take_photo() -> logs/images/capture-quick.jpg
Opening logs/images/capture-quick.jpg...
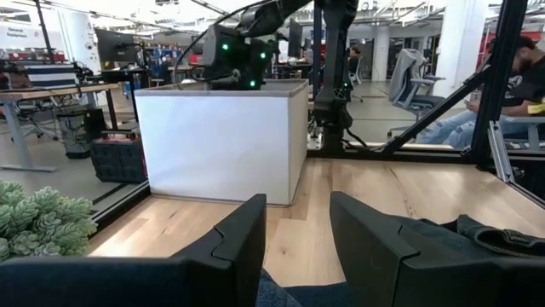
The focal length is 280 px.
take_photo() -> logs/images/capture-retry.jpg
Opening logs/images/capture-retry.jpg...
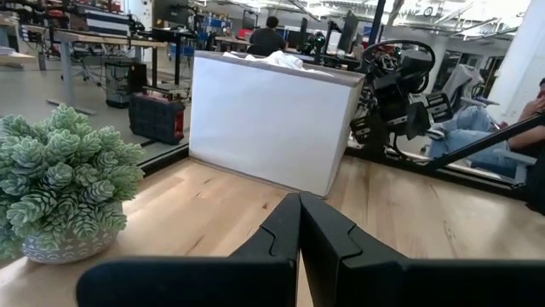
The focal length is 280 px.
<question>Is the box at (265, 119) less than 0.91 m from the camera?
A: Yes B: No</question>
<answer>A</answer>
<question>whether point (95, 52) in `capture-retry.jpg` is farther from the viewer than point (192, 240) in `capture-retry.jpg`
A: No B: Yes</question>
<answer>B</answer>
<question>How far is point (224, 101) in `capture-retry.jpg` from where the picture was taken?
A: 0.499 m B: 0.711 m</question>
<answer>A</answer>
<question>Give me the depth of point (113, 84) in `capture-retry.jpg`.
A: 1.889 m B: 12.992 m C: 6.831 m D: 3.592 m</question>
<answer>D</answer>
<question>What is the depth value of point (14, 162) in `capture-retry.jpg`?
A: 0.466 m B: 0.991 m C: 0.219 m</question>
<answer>C</answer>
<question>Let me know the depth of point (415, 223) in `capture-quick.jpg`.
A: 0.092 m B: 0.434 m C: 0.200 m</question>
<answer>B</answer>
